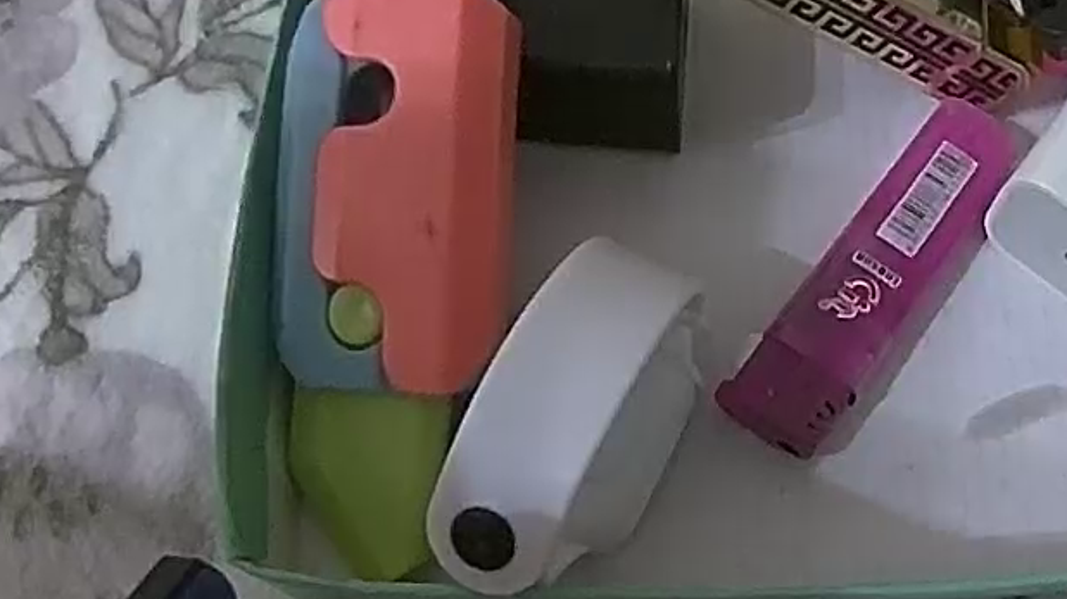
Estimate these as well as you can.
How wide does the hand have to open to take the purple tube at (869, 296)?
2 cm
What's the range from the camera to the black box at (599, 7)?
19 cm
